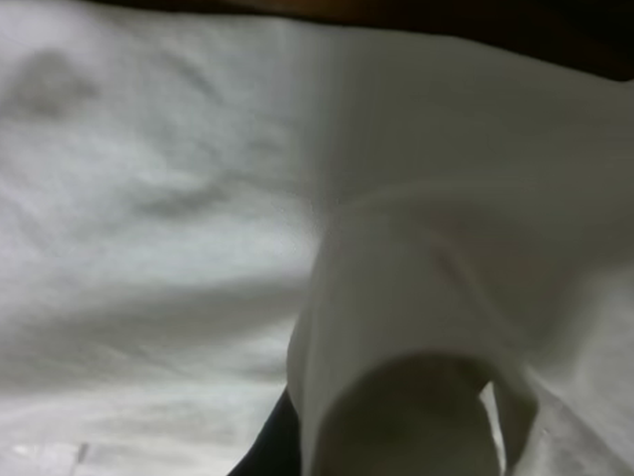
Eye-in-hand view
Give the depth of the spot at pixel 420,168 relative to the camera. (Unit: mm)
113 millimeters

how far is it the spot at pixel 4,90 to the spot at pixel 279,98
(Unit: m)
0.072 meters

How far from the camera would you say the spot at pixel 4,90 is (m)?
0.119 meters

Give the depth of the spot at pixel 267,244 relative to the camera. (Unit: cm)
12.8 centimeters

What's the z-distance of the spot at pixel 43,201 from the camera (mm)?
129 millimeters

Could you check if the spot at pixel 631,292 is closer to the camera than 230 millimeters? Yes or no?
yes

